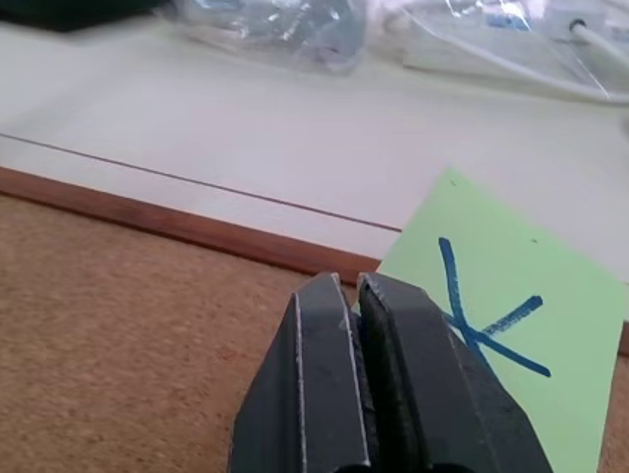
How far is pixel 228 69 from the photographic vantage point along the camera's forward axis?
0.43m

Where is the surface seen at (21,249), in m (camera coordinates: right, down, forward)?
(-0.118, 0.005, 0.229)

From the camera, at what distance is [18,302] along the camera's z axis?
20.4cm

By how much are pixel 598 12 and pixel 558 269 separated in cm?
32.2

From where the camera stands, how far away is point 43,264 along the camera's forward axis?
22.3cm

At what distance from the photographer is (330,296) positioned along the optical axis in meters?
0.09

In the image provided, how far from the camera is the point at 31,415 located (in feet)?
0.54

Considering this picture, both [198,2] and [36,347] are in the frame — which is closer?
[36,347]

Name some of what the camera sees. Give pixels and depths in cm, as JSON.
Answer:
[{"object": "green note", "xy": [522, 301], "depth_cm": 13.0}]

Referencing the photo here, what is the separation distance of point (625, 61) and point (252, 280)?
0.32 m

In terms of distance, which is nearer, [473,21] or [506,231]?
[506,231]

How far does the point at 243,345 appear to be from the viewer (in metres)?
0.20

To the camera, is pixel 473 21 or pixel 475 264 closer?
pixel 475 264

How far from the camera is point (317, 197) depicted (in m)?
0.29

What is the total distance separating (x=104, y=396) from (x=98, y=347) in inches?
0.87

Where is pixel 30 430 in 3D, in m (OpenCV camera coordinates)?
(-0.082, 0.056, 0.160)

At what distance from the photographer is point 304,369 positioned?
6.8 cm

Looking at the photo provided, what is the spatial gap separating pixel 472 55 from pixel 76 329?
338 millimetres
